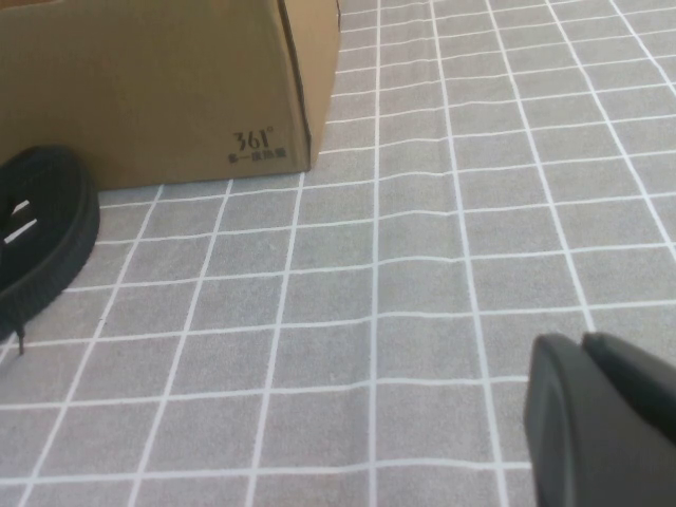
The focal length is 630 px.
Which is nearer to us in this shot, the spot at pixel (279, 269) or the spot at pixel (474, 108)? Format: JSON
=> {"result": "spot at pixel (279, 269)"}
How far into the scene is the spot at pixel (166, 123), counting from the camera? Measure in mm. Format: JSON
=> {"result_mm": 388}
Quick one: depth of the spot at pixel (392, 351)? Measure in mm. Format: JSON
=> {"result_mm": 288}
